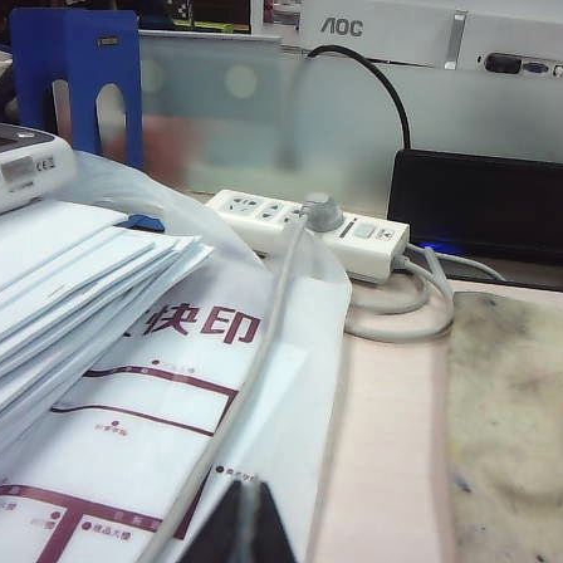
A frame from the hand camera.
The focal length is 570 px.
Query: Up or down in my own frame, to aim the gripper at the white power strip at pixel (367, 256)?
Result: down
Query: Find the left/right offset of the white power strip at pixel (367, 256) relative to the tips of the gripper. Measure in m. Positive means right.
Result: 0.060
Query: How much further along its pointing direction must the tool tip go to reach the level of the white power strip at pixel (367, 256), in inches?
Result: 14.4
